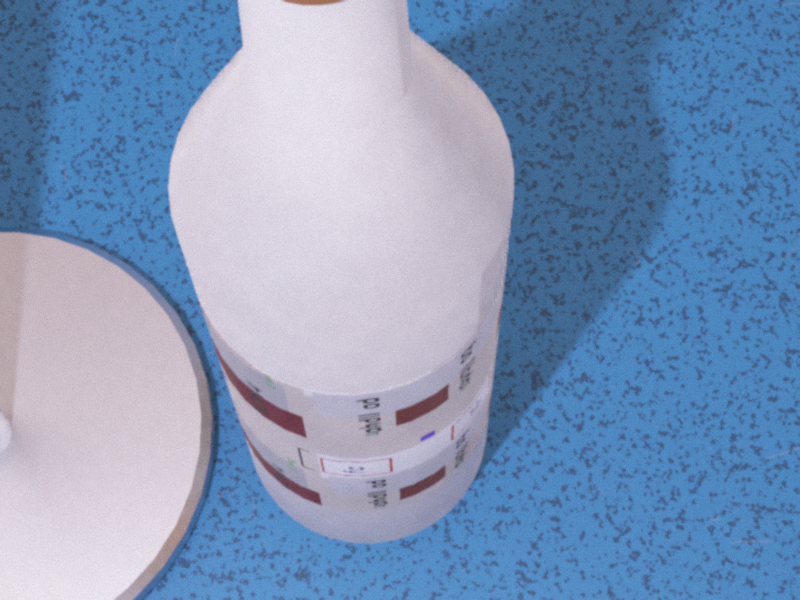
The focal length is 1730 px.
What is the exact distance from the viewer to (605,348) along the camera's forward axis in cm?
56.1

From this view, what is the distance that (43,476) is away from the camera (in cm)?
53.4

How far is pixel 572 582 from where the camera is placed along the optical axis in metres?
0.534

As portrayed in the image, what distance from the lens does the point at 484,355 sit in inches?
17.03

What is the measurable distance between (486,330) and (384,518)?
11.5 centimetres

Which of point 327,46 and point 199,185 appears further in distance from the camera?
point 199,185

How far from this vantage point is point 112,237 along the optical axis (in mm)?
578

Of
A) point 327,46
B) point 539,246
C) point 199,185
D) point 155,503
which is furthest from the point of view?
point 539,246

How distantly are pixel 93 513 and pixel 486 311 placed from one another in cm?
18.2

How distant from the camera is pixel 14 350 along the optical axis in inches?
21.61

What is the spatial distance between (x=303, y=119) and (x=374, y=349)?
0.070m

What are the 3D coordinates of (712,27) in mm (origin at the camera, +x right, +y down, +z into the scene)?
(109, -95, 604)

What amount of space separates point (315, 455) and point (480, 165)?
0.395 ft

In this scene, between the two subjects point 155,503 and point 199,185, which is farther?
point 155,503

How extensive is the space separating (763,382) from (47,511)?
0.230 m

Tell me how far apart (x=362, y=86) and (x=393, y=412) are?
12.5 centimetres

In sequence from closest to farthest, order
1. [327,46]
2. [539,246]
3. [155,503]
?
[327,46] < [155,503] < [539,246]

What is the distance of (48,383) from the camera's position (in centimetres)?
54.5

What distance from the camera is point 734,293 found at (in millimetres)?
567

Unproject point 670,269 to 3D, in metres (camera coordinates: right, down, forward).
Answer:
(0.089, -0.010, 0.571)

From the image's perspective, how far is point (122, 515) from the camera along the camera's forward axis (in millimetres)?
529

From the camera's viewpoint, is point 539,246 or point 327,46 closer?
point 327,46

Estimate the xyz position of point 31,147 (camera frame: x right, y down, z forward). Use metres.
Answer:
(-0.126, -0.052, 0.590)
